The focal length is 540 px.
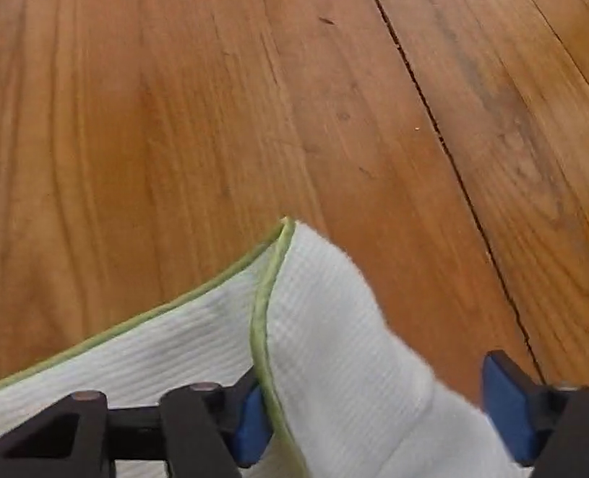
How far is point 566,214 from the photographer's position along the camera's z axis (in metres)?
0.232

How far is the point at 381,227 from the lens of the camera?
206 millimetres

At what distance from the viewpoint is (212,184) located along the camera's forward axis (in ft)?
0.654

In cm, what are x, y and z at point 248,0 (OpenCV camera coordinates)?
(-2.6, -12.1, 25.6)

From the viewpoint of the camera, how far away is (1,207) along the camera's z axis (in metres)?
0.176

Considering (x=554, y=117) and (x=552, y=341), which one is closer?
(x=552, y=341)

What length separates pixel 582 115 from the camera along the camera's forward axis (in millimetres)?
274

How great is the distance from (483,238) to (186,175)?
0.398 ft

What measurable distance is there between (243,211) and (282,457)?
0.089 meters

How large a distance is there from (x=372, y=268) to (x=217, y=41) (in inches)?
5.02

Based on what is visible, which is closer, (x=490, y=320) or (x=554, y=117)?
(x=490, y=320)

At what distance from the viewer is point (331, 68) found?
24.3 cm

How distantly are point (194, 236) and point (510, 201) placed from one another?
13.8 centimetres

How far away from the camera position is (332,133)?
0.733 feet

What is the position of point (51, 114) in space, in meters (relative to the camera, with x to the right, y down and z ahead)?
(-0.099, -0.050, 0.199)

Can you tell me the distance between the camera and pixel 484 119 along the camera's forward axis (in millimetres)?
250

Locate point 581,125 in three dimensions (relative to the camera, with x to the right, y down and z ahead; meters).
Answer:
(0.159, -0.066, 0.270)

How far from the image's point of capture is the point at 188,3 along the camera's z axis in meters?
0.246

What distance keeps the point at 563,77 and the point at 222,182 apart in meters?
0.221

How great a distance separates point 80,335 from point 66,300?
0.042 ft
